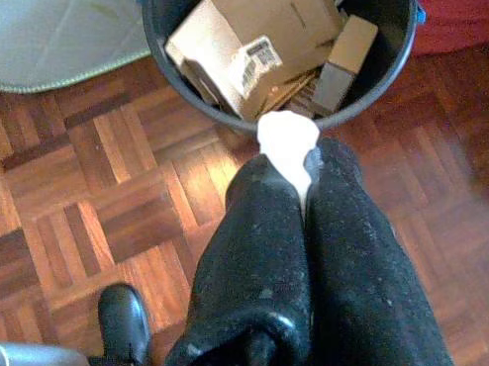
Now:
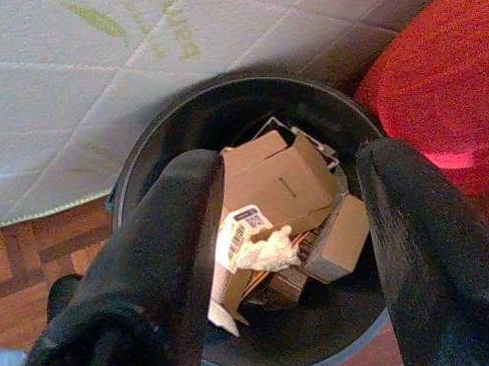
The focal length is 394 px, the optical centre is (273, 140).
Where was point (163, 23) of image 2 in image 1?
out of view
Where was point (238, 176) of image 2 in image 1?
[252, 2]
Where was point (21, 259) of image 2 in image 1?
[47, 126]
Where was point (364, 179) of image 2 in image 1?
on the gripper
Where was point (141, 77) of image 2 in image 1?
out of view
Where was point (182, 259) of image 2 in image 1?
on the gripper
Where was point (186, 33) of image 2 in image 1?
out of view
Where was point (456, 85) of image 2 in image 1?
out of view
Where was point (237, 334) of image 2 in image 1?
hidden
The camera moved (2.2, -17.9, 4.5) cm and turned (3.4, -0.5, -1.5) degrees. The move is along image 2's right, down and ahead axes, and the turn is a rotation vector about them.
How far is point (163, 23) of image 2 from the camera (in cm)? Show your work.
In image 1: out of view, so can't triangulate
Depth ≈ 26.3 cm
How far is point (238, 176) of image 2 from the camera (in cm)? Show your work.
In image 1: (252, 2)
Lens distortion: small
With the camera's turn undone = (252, 2) rotated by (-3.4, 0.5, 1.5) degrees = (259, 27)
Disparity in y = 27 - 176 = -149 px
Pixels from centre = 27 - 140 = -113 px
Depth = (focal length × move down - pixels from centre × move ahead) / disparity = (394 × (-17.9) - (-113) × 4.5) / (-149) = (-7052.6 - (-508.5)) / (-149) = -6544.1 / (-149) = 43.9 cm
